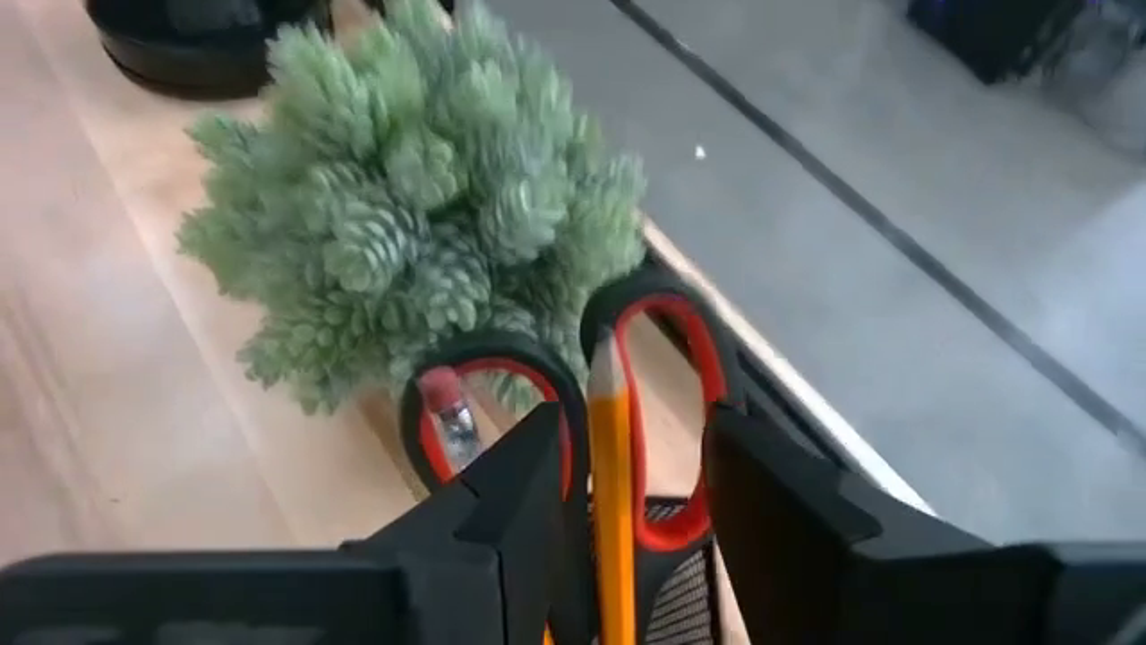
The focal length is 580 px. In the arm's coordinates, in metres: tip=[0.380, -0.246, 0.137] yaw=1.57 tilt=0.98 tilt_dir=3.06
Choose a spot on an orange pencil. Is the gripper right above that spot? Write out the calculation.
Orange pencil: at (609, 484)
Where the gripper would land: (635, 439)
Offset right in the image ≈ -0.004 m
Offset up in the image ≈ -0.007 m
Image right, in the arm's axes = (cos(yaw), sin(yaw)) = (cos(1.57), sin(1.57)) = (0.001, 1.000)
Image up, in the arm's axes = (-sin(yaw), cos(yaw)) = (-1.000, 0.001)
Move = offset right × image right + offset up × image up = -0.004 × (0.001, 1.000) + (-0.007) × (-1.000, 0.001) = (0.007, -0.004) m
Target = tip + move = (0.380, -0.246) + (0.007, -0.004) = (0.387, -0.250) m
Length of the move = √(0.007² + (-0.004)²) = 0.008 m
Lined up (within 0.02 m)? 0.008 < 0.02, so yes
